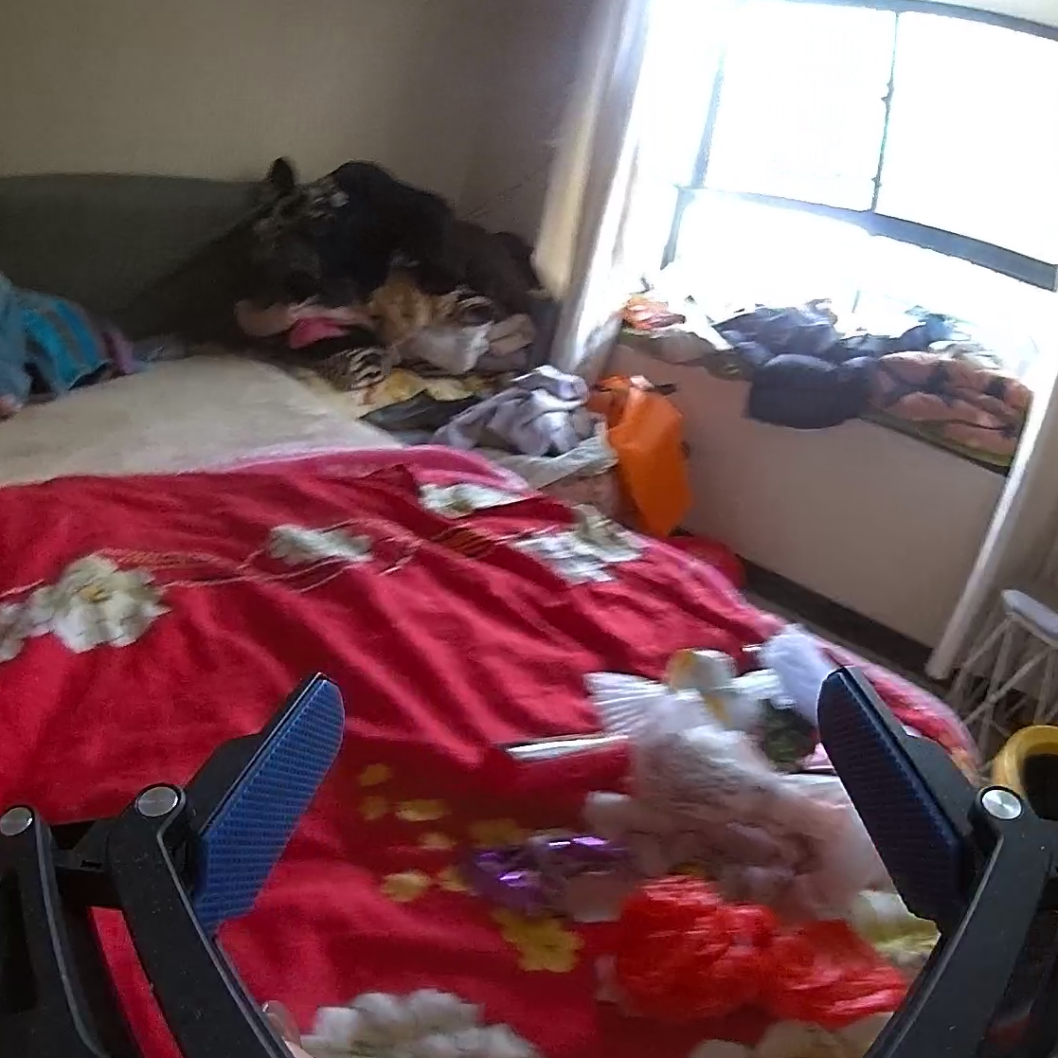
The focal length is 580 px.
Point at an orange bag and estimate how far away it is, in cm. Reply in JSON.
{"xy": [644, 422], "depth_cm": 165.0}
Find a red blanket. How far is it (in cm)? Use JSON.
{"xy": [280, 581], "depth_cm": 45.0}
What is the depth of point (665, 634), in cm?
48.3
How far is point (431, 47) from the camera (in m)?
1.964
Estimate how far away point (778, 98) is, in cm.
203.9
